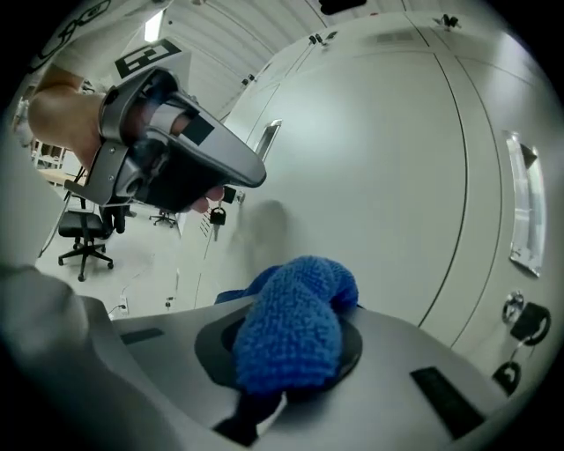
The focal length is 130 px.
- Please tell me whether the spot at [393, 186] or the spot at [338, 187] is farther from the camera.
- The spot at [338, 187].
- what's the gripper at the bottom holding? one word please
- cloth
- Please tell me whether the spot at [393, 271] or the spot at [352, 112] is farther from the camera.
- The spot at [352, 112].
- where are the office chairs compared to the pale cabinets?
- to the left of them
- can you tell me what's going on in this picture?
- a wide-angle gripper camera view shows a blue cloth in front of pale cabinet doors, with a hand in another gripper device at the upper left and office chairs in the background.
- Depth-wise, which is further back, the pale grey locker door @ [378, 175] or the handle @ [263, 136]?
- The handle.
